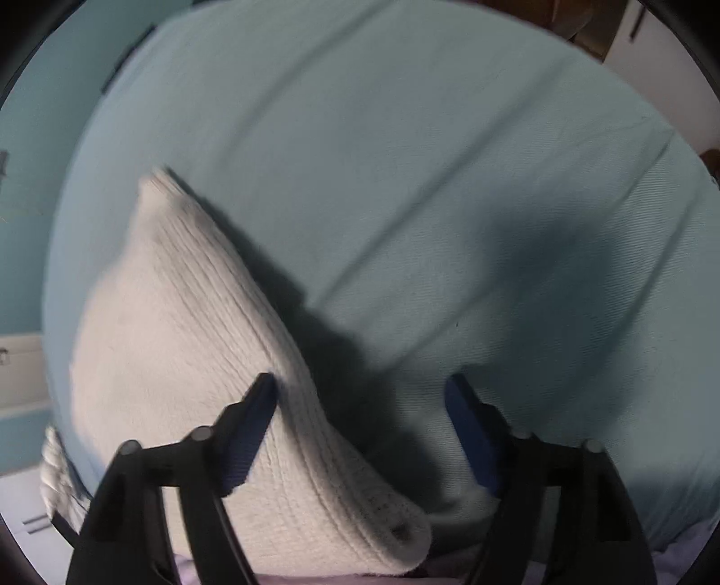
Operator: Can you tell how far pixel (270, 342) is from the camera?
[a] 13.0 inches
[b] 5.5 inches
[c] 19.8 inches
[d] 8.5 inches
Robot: b
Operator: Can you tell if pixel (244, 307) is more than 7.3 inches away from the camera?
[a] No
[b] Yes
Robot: a
